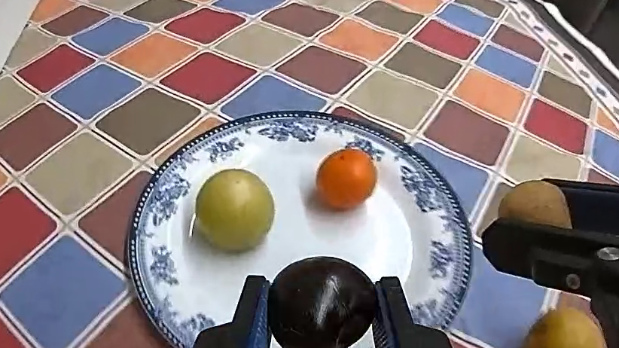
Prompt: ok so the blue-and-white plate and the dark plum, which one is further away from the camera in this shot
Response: The blue-and-white plate.

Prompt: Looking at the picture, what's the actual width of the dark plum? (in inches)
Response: Around 1.0 inches.

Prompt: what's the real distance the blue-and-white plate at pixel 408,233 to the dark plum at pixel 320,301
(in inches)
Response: Around 8.2 inches.

